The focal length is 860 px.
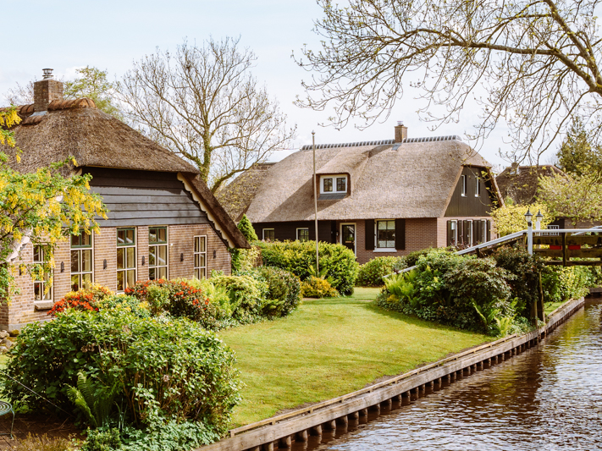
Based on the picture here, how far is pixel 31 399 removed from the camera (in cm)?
1277

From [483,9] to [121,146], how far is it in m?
10.1

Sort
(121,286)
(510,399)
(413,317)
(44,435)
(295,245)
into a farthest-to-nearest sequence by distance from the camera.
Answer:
(295,245) > (413,317) > (121,286) > (510,399) > (44,435)

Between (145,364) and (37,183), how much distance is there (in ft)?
9.29

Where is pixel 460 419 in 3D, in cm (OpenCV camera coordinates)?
(305, 377, 1704)

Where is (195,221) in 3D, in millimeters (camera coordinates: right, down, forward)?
(-3265, -130, 26485)

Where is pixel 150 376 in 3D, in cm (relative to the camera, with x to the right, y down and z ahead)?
(-208, 208, 1170)

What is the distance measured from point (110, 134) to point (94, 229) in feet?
39.7

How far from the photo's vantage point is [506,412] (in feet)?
58.0

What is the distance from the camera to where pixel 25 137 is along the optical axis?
23.4m

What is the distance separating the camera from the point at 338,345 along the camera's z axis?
72.9 ft

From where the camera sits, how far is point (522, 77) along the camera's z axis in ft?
76.0

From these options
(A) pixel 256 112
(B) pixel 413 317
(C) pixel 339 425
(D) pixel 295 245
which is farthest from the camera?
(A) pixel 256 112

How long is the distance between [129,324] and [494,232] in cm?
4015

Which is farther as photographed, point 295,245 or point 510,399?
point 295,245

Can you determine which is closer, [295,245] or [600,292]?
[295,245]

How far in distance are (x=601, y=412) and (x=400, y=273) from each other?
1290 centimetres

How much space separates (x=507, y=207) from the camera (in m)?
46.4

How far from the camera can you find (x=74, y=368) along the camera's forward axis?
40.2ft

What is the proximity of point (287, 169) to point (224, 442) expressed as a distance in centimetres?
3753

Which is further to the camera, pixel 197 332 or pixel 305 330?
pixel 305 330

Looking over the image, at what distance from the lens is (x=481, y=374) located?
22305 mm

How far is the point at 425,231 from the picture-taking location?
4424cm
